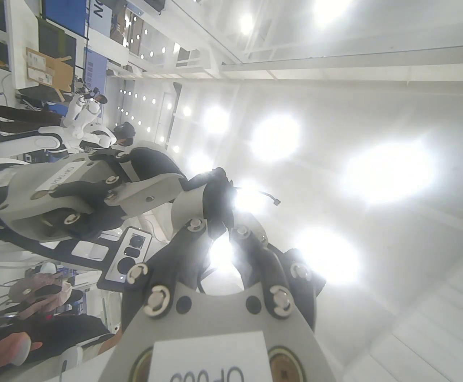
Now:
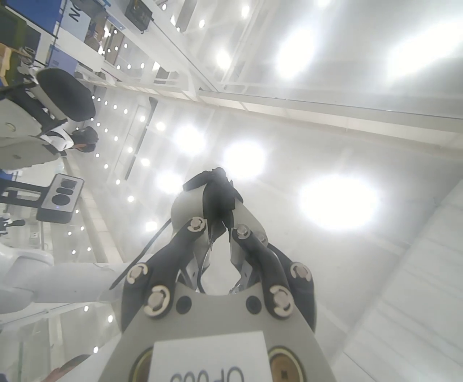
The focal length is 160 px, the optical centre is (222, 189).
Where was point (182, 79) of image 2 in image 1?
[203, 57]
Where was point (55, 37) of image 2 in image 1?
[87, 38]
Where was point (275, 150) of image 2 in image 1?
[311, 121]
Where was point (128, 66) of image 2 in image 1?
[151, 54]
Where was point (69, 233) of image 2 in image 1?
hidden
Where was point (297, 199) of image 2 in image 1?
[338, 174]
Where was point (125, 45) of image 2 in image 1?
[145, 31]
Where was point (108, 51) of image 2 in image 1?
[131, 42]
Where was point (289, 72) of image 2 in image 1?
[328, 21]
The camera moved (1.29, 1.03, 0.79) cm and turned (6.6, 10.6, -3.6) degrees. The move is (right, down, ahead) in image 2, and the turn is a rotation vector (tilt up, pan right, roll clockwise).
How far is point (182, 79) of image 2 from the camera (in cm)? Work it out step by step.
Match in image 1: (203, 57)
Lens distortion: small
Without the rotation = (203, 57) rotated by (-6.6, -10.6, 3.6) degrees = (182, 80)
Parallax in y = 80 − 79 = 1 px, too small to triangulate
Estimated depth ≈ 543.1 cm
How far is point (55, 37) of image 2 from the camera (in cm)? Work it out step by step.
Match in image 1: (87, 38)
Lens distortion: small
Without the rotation = (87, 38) rotated by (-6.6, -10.6, 3.6) degrees = (57, 37)
Parallax in x = 57 − 55 = 2 px, too small to triangulate
Estimated depth ≈ 380.9 cm
